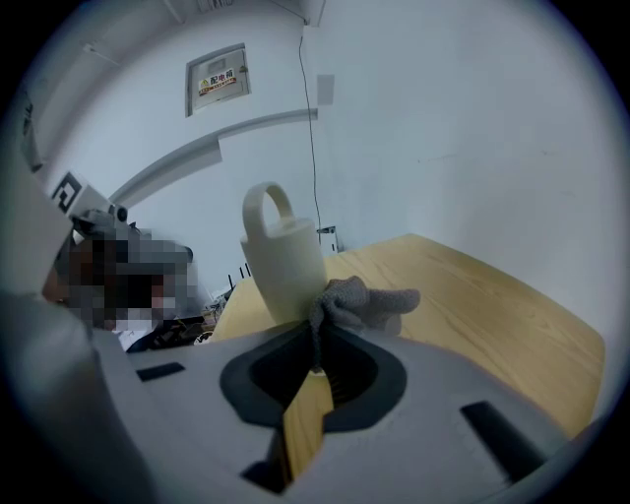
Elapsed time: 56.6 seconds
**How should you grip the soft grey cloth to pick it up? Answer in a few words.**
Pinch a fold and lift gently.

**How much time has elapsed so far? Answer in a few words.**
56.6 seconds

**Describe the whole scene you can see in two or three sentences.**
A gripper is reaching over a light wooden table, with a grey cloth between its jaws and a cream-coloured, cylinder-like object with a loop handle just beyond. Plain white walls rise behind the table, with a small panel bearing a sign high up and a dark cable hanging down. To the left, part of the view is pixelated, near some clutter and a black-and-white square marker.

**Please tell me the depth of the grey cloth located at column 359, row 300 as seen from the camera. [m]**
0.104

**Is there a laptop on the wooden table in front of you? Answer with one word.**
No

